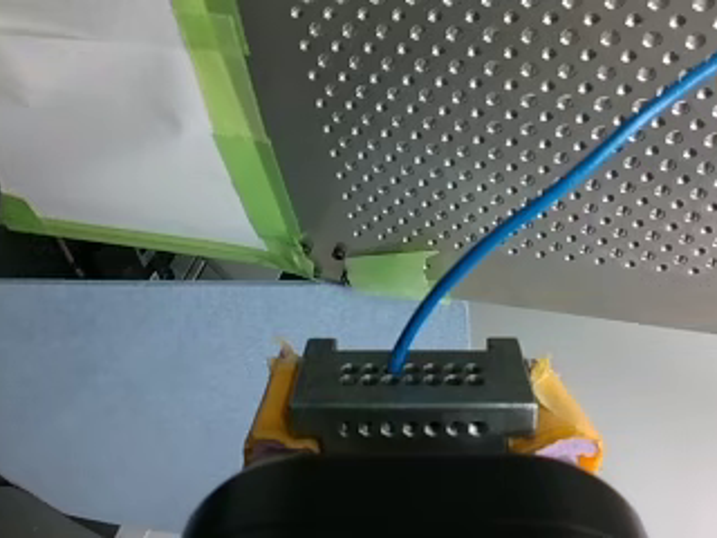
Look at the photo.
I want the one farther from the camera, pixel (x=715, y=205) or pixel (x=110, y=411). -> Pixel (x=110, y=411)
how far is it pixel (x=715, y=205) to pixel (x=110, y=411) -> 645 millimetres
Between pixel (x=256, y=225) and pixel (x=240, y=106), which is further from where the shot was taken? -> Pixel (x=256, y=225)
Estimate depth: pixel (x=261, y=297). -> 604 millimetres
